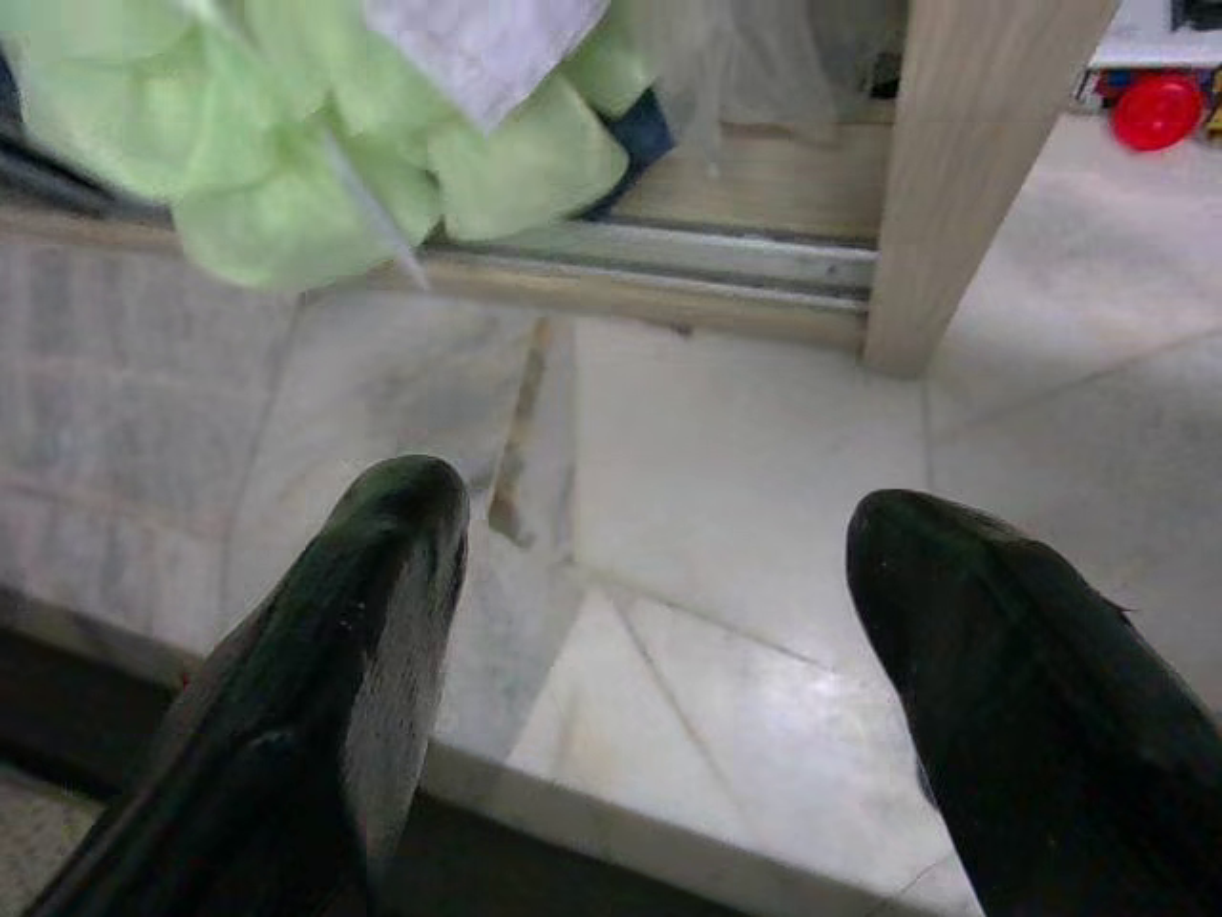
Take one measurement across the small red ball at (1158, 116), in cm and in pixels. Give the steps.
Real span ≈ 5.7 cm
Endpoints: (1158, 73), (1158, 151)
Apparent span = 151 - 73 = 78 px
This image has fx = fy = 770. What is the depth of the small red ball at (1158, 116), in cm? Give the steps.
Depth = focal length · real span / apparent span = 770 · 5.7 / 78 = 56.3 cm
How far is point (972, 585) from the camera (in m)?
0.073
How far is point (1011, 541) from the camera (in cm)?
7.5
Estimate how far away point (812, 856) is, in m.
0.627
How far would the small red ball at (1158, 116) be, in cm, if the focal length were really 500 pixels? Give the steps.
Depth = focal length · real span / apparent span = 500 · 5.7 / 78 = 36.5 cm
